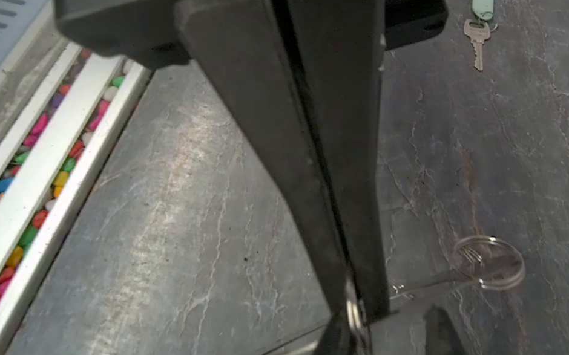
<question>Estimate the distance between the camera and the surface at column 217, row 246.</question>
<answer>28.8 centimetres</answer>
<question>Along the viewing direction, how far away is the surface at column 207, row 129?</question>
<answer>31.3 centimetres</answer>
<question>How far off is the surface at column 130, row 170 from whoever took this picture?</question>
<answer>30.6 centimetres</answer>
<question>Depth of the surface at column 384, row 298 from the viewer?</question>
<answer>10.1 centimetres</answer>
